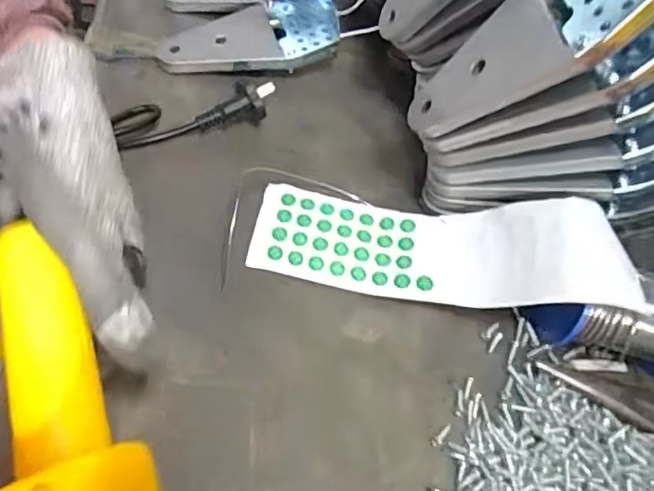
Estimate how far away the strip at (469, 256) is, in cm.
32.8
